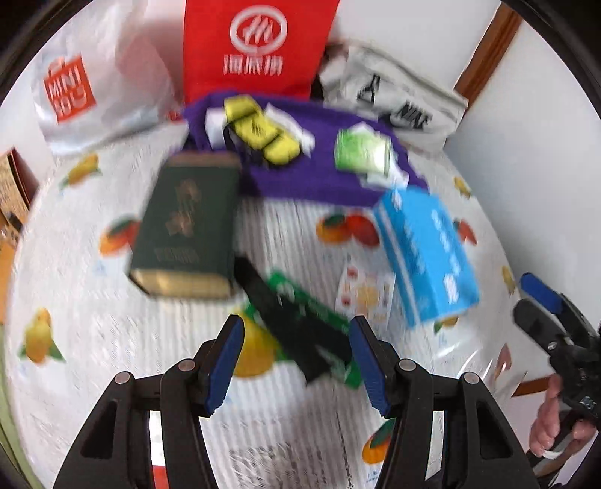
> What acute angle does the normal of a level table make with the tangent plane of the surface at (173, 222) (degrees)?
89 degrees
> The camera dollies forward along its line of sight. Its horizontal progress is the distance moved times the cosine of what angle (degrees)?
56 degrees
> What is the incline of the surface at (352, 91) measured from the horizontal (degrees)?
68 degrees
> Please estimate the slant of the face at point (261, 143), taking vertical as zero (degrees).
69 degrees
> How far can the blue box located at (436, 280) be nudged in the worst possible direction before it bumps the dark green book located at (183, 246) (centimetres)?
16.4 cm
